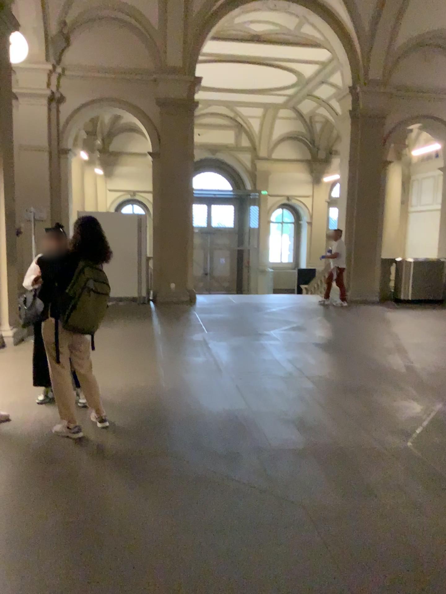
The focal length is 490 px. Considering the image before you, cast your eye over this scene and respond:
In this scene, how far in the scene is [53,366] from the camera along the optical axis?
3.54 metres

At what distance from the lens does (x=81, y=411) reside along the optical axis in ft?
13.3

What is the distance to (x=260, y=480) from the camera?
3064mm

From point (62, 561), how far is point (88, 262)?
1.88 metres

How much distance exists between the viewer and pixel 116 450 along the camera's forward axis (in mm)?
3434

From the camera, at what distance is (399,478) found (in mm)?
3131

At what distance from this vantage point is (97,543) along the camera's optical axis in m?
2.41

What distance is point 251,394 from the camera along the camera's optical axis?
4.68 m

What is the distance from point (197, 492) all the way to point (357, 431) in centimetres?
153

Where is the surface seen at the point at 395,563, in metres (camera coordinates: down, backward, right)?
(1.25, -2.30, 0.80)

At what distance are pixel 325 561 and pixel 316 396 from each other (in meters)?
2.40

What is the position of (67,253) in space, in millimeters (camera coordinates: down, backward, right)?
(-291, -3395, -1077)

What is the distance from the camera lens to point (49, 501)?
9.10 ft

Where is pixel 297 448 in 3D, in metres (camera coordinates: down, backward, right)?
(1.10, -3.54, 0.53)

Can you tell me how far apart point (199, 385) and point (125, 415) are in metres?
1.02

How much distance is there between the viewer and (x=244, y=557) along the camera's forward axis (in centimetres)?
233
